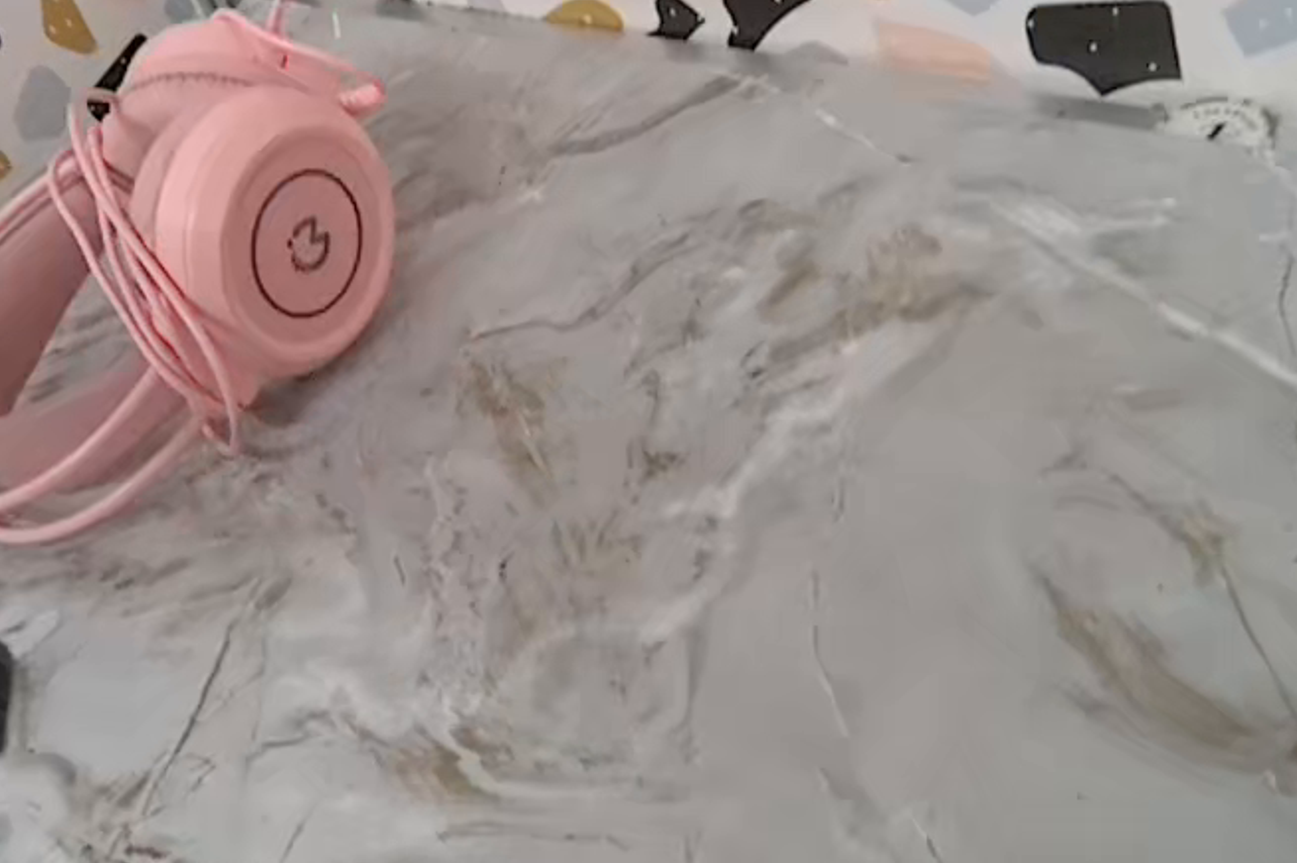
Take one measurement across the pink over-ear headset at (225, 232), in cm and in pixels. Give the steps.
Real size ≈ 13.5 cm
Edge pixels: (104, 114), (345, 349)
Size in the image = sqrt((345 - 104)^2 + (349 - 114)^2) = 337 px
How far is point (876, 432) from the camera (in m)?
0.423
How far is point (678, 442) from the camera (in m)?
0.448
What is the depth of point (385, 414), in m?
0.506
